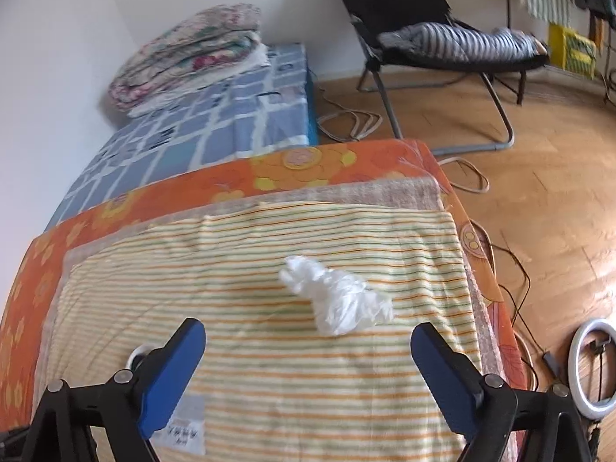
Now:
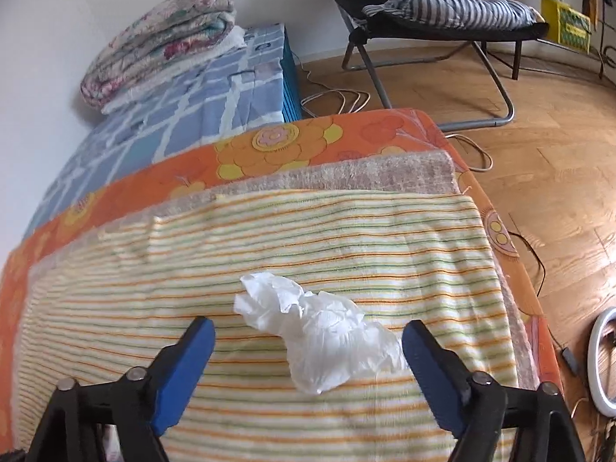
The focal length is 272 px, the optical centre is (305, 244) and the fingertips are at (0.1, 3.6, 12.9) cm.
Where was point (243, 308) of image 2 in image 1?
[286, 278]
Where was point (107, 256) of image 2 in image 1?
[157, 244]
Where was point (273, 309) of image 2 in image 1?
[307, 278]
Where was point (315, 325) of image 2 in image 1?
[335, 288]
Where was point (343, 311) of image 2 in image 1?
[353, 281]
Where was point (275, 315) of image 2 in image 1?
[307, 283]
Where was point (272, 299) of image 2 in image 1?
[307, 272]
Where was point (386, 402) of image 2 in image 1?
[380, 349]
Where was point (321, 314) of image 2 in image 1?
[339, 282]
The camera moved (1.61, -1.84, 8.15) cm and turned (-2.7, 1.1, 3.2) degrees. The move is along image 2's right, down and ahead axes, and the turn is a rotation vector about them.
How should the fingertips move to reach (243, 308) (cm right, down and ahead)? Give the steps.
In image 1: (286, 278)
Lens distortion: small
Without the rotation = (286, 278) rotated by (2.7, -1.1, -3.2) degrees = (282, 266)
Parallax in y = 266 - 308 = -42 px
Pixels from centre = 266 - 244 = 22 px
Depth = (focal length * move down - pixels from centre * move ahead) / parallax = (272 * (-1.84) - 22 * 8.15) / (-42) = (-500.48 - 179.3) / (-42) = -679.78 / (-42) = 16.2 cm
Right of the camera ≈ -3.9 cm
Down from the camera ≈ 3.9 cm
Offset = (right, down, depth) - fingertips = (-3.9, 3.9, 16.2) - (0.1, 3.6, 12.9) = (-4.0, 0.3, 3.3) cm
Would the fingertips close on that exact spot? no
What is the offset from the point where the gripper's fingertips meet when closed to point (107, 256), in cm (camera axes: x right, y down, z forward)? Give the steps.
In image 1: (157, 244)
Lens distortion: too large to triangulate
Depth by eye ≈ 25.3 cm
Right of the camera ≈ -22.8 cm
Down from the camera ≈ 1.3 cm
Offset = (right, down, depth) - fingertips = (-22.8, 1.3, 25.3) - (0.1, 3.6, 12.9) = (-22.9, -2.3, 12.4) cm
Would the fingertips close on that exact spot? no
